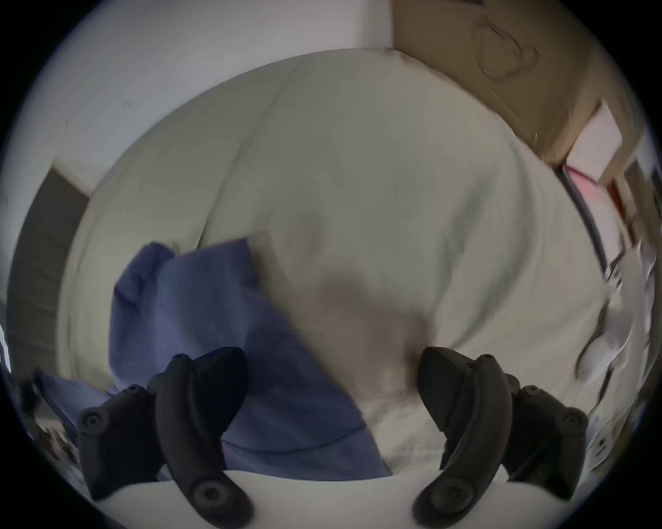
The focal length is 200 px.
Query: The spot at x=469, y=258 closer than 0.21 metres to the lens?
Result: Yes.
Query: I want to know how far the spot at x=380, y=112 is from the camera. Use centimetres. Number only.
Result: 15.0
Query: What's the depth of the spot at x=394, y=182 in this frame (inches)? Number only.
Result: 4.7
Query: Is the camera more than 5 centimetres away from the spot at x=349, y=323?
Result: Yes.
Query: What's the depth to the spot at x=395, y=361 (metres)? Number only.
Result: 0.085
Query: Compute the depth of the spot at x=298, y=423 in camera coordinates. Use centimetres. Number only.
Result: 7.8
